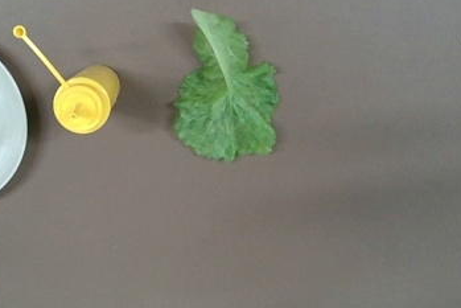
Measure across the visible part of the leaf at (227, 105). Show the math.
True size: about 13.9 cm
Edges: (218, 159), (241, 33)
Apparent size = sqrt((241 - 218)^2 + (159 - 33)^2) = 128 px
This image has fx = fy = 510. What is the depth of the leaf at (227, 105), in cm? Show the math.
Depth = focal length * true size / apparent size = 510 * 13.9 / 128 = 55.4 cm
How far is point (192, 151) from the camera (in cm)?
58.0
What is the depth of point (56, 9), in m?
0.543
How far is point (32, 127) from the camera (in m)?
0.573
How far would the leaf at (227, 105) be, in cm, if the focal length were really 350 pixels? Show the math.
Depth = focal length * true size / apparent size = 350 * 13.9 / 128 = 38.0 cm
